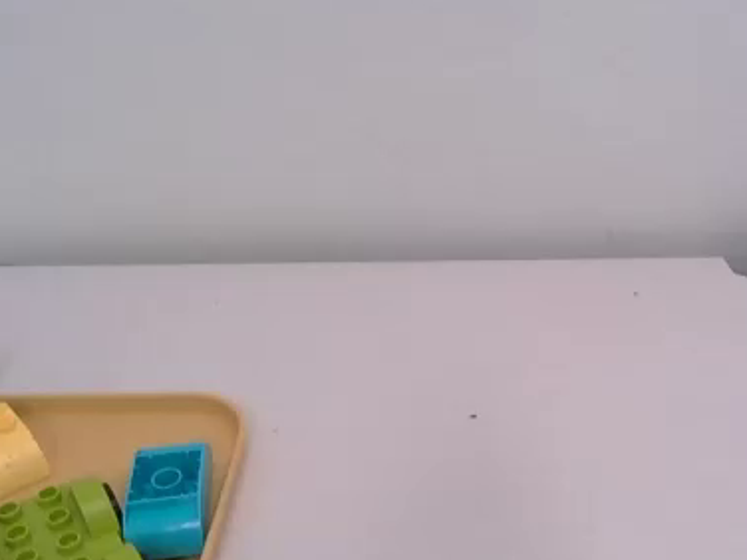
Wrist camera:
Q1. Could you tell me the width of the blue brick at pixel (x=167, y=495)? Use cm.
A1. roughly 3.5 cm

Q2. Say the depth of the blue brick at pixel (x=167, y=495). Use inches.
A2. The depth is 13.1 in.

